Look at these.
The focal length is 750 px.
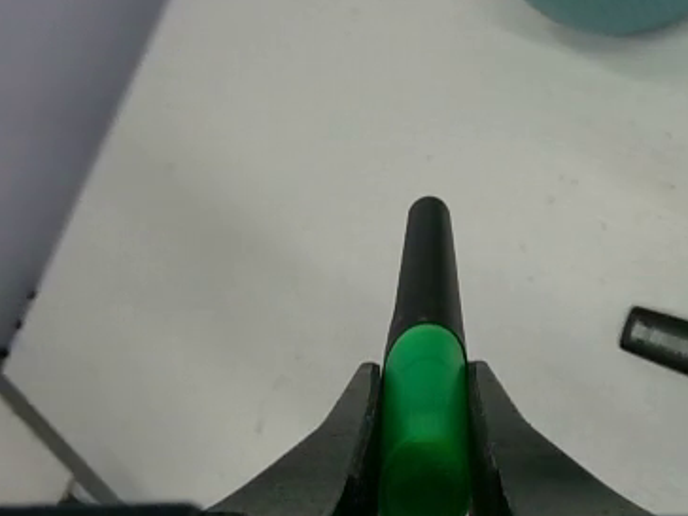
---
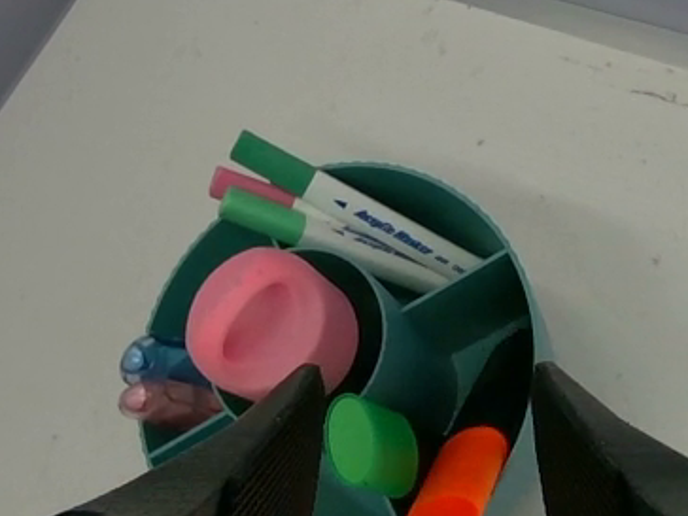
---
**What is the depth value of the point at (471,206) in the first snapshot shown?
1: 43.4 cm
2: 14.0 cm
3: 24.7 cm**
1

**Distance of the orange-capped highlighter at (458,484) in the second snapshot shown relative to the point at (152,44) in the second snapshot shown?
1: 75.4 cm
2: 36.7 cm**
2

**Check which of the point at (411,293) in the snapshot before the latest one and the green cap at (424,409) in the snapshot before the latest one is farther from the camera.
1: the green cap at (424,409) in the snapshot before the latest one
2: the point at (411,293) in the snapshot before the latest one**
2

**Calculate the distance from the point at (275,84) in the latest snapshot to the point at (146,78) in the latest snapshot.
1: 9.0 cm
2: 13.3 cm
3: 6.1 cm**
1

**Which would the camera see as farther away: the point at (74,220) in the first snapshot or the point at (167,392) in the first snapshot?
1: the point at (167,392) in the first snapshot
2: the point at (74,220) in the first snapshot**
2

